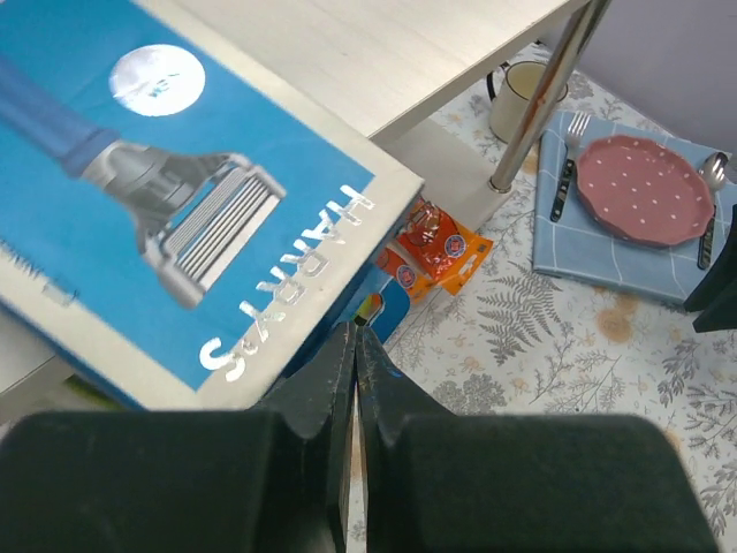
From pixel [593, 154], how far is pixel [293, 357]? Answer in inches. Answer: About 27.1 inches, straight-line.
How far is pixel [430, 126] from me, looking through this camera? Answer in inches. Answer: The camera is 23.7 inches from pixel [430, 126].
Let me check the distance from pixel [430, 126] to pixel [379, 393]. Answer in inches. Answer: That's roughly 22.4 inches.
Depth estimate for pixel [525, 307], please. Answer in inches. Answer: Maybe 22.0 inches.
